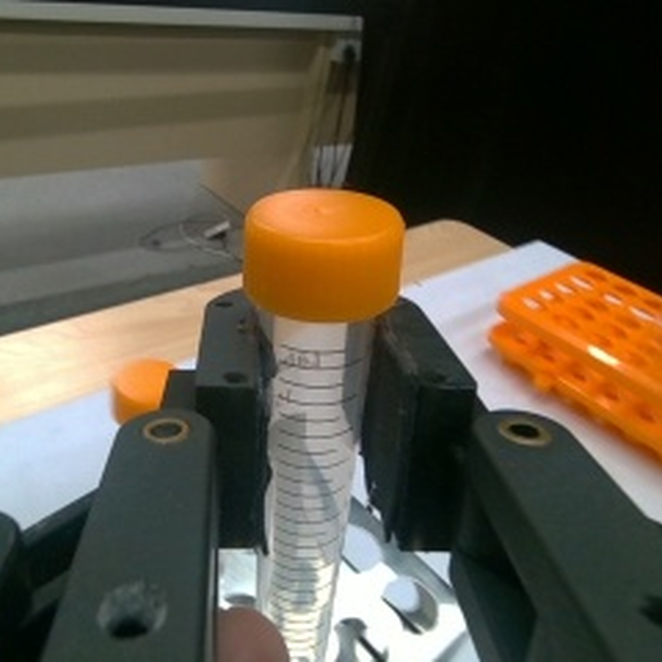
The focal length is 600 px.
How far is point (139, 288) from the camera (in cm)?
171.1
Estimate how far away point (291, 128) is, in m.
1.82
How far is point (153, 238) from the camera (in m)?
1.98
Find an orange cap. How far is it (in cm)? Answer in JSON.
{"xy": [324, 235], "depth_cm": 8.4}
